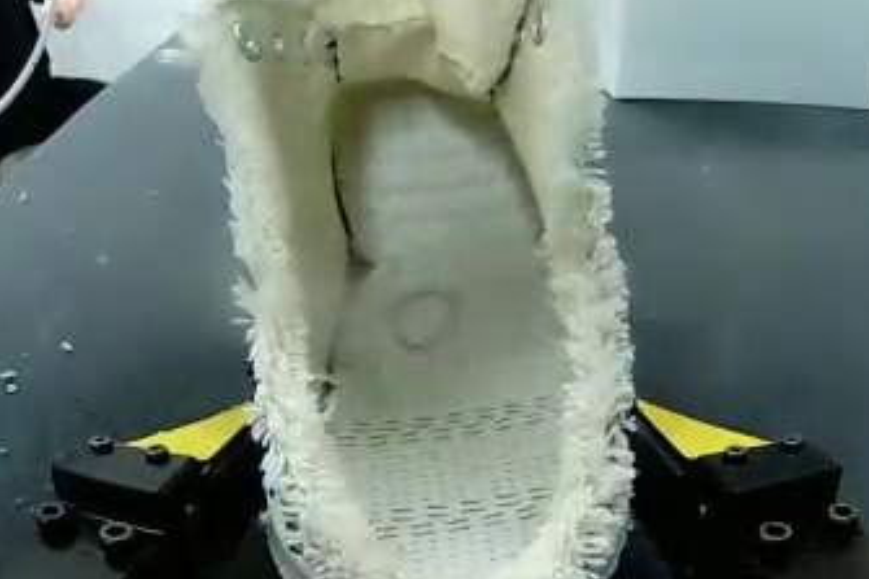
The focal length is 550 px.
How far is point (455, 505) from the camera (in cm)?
10.4
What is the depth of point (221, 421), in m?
0.097
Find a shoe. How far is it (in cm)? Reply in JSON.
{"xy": [437, 388], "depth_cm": 13.0}
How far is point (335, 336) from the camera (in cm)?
14.6
